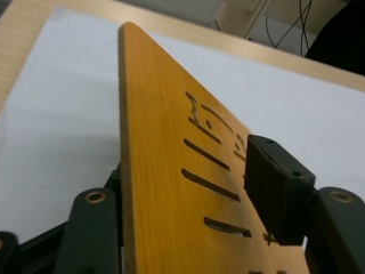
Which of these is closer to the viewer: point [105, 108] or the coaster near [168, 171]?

coaster near [168, 171]

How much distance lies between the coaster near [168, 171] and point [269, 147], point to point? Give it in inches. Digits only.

1.6

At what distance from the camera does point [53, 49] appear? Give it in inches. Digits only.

7.5

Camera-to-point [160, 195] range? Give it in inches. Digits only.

2.6

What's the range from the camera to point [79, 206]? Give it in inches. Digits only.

2.5

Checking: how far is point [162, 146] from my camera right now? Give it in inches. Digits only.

3.1

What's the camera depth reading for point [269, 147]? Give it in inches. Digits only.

3.6

